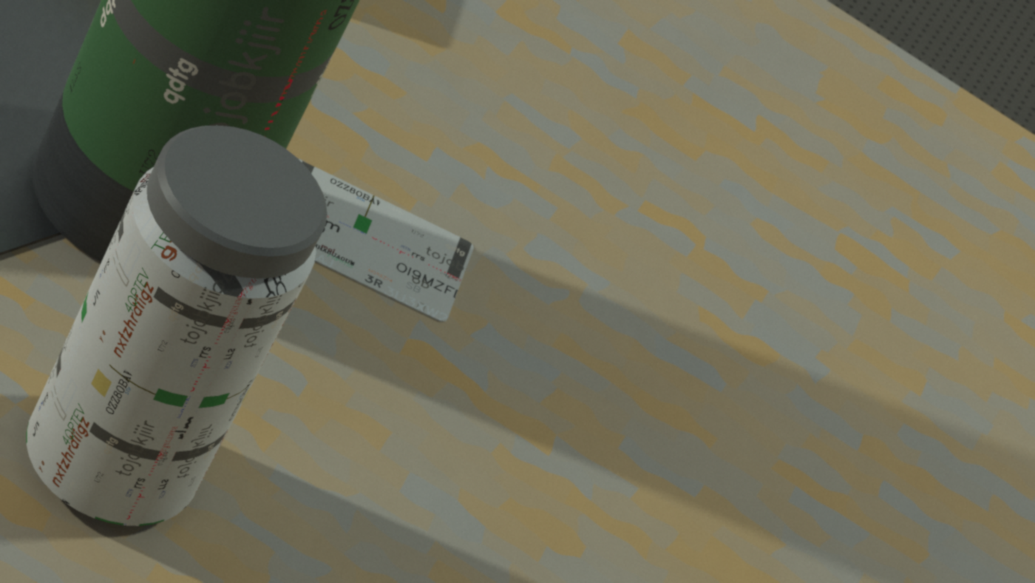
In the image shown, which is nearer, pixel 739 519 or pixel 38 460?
pixel 38 460

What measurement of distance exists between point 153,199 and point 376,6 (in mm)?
376

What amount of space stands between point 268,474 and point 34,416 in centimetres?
9.8

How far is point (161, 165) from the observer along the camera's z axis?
42.15 inches

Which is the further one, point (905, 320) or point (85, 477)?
point (905, 320)

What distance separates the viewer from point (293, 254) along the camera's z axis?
106.9 centimetres

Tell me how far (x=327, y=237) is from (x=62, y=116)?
13.1 centimetres

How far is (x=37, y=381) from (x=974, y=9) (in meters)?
1.93

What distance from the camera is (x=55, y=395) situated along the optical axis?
1133 millimetres

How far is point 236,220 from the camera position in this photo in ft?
3.50

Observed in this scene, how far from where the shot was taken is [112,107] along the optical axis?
1.20m

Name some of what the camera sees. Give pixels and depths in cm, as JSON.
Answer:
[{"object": "card", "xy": [389, 248], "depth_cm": 131.8}]

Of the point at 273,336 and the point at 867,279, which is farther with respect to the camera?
the point at 867,279

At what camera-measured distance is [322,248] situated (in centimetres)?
130.2

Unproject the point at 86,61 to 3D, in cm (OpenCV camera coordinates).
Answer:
(-16.4, -8.7, 121.4)

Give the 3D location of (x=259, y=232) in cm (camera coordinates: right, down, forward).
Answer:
(-8.6, -2.0, 106.6)

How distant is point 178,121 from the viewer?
3.911ft

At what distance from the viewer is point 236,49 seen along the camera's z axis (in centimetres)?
116.8
